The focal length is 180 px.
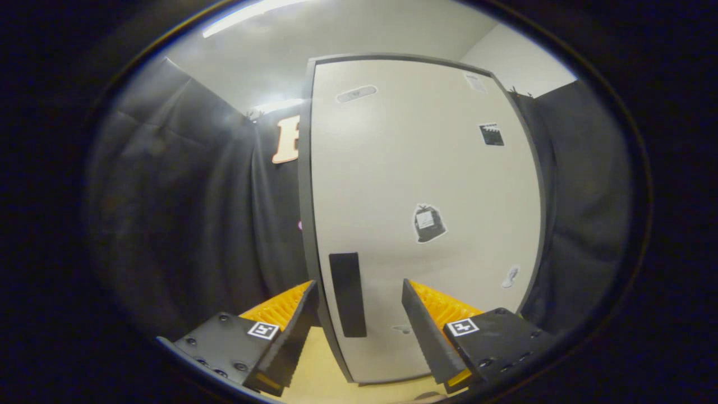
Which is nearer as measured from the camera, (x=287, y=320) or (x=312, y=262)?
(x=287, y=320)

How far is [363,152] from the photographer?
19.5cm

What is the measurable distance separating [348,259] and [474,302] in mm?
187

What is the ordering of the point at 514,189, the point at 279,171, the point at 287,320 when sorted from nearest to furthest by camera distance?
the point at 287,320, the point at 514,189, the point at 279,171

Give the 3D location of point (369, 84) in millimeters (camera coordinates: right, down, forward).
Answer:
(7, -195, 195)

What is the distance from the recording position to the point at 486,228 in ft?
0.612

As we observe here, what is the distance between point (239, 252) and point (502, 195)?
0.771 metres

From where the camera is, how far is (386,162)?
193 mm

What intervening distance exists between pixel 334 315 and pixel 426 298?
0.460ft

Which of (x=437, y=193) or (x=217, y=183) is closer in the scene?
(x=437, y=193)

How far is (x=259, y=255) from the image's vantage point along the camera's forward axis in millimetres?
625

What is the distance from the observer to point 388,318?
193mm

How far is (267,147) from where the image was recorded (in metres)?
0.762

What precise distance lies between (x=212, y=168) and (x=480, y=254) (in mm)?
799

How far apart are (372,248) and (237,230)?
620 mm

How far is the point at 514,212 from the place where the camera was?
184mm

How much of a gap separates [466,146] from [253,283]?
2.617ft

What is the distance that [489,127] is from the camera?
18.5 cm

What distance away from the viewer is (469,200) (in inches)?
7.40

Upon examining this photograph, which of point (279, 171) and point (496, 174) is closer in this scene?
point (496, 174)

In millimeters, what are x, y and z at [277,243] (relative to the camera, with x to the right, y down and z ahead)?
(-333, 153, 646)

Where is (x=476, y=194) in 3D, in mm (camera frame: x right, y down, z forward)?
(132, -19, 187)

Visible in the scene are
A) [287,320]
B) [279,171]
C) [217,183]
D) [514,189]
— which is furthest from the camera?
[279,171]
